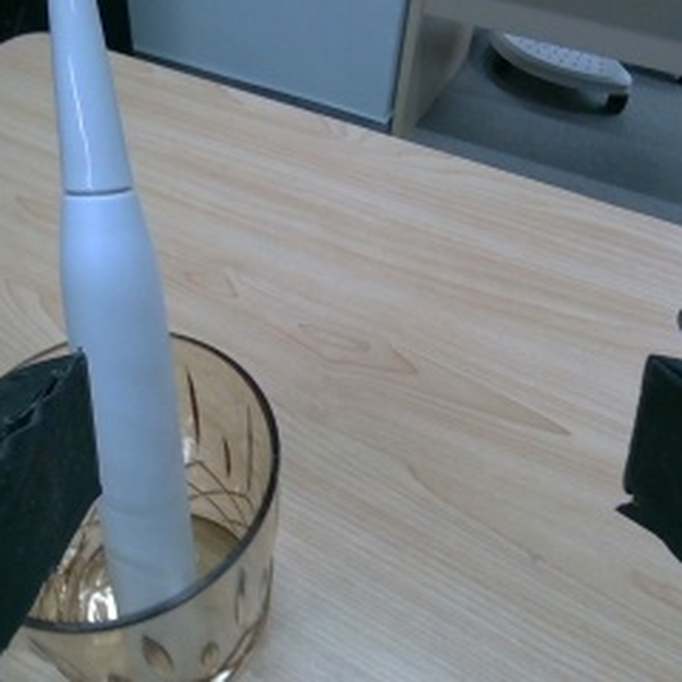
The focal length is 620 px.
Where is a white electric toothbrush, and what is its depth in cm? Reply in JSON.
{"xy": [112, 271], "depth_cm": 13.5}
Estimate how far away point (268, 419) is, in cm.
14.8
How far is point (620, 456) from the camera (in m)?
0.265
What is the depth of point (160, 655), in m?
0.131
